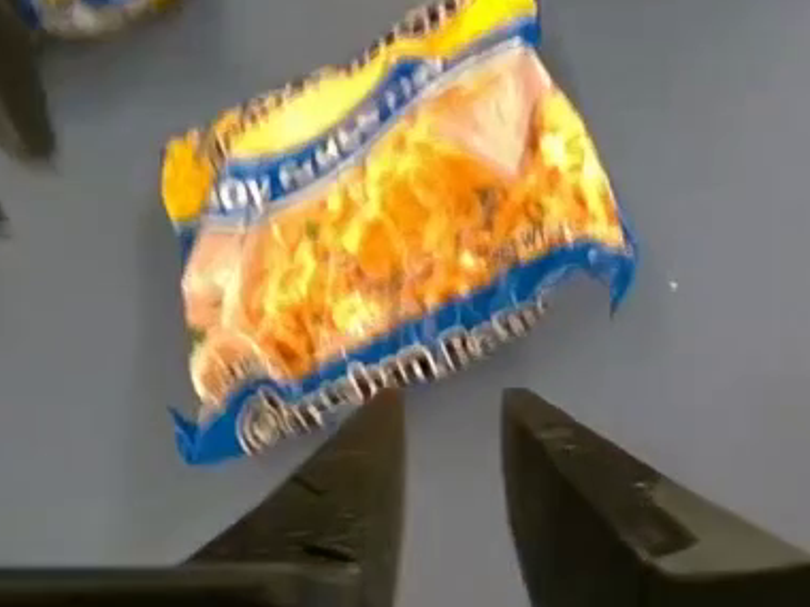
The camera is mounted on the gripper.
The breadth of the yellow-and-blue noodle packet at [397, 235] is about 0.103 meters.
